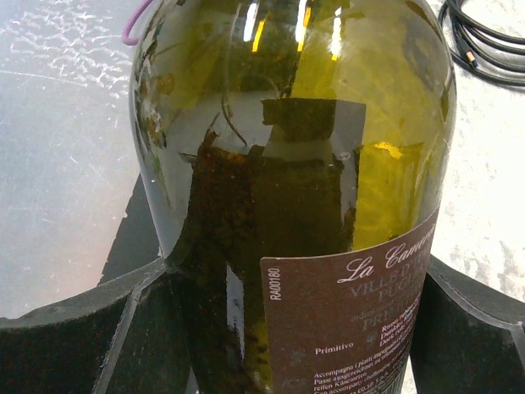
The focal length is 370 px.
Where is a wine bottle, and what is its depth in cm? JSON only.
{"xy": [291, 93], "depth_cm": 6.2}
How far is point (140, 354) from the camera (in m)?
0.089
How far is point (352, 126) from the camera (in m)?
0.065
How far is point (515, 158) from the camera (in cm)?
32.3
